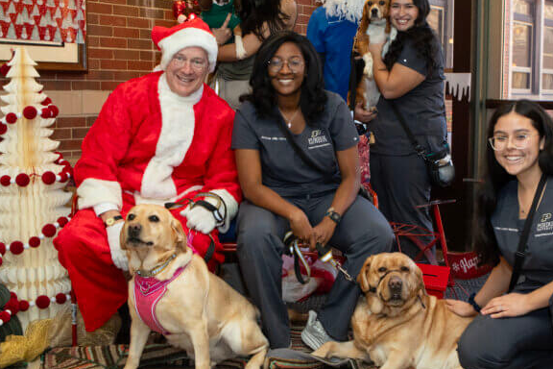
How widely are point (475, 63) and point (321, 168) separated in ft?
6.93

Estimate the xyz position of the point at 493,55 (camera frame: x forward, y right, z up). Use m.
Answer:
(5.11, 1.44, 0.86)

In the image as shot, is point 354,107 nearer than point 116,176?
No

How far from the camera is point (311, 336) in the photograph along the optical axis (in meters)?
3.31

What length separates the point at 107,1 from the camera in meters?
5.04

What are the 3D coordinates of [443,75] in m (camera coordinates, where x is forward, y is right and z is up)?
(4.07, 0.87, 0.57)

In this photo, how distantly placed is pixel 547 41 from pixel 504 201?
2547 millimetres

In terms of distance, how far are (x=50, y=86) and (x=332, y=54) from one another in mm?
1762

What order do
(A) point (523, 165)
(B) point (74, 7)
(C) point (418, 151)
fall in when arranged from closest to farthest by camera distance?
(A) point (523, 165)
(C) point (418, 151)
(B) point (74, 7)

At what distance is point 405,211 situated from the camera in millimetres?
4081

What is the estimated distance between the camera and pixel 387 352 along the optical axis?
9.59 ft

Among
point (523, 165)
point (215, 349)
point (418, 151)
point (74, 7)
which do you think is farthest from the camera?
point (74, 7)

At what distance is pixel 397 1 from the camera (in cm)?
382

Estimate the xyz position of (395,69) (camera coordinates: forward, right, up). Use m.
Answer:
(3.92, 0.60, 0.58)

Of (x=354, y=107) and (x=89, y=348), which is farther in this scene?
(x=354, y=107)

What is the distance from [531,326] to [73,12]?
3420 millimetres

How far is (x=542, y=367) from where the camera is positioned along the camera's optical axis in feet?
8.71

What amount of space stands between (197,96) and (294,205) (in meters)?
0.66

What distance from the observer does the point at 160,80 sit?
3599 mm

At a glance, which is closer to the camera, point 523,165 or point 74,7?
point 523,165

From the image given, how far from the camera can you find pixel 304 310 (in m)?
4.06

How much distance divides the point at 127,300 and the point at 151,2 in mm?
2570

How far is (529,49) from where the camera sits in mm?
4968
